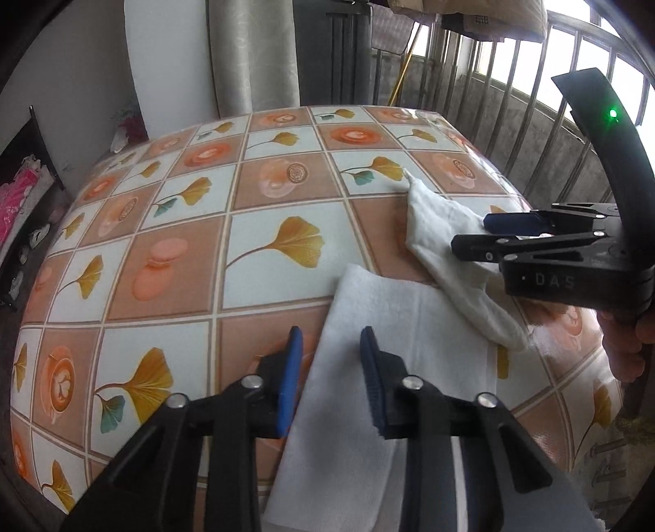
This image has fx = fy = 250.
Find the tiled-pattern desk. Give the pixel, then the depth in inches.
(254, 262), 6.2 inches
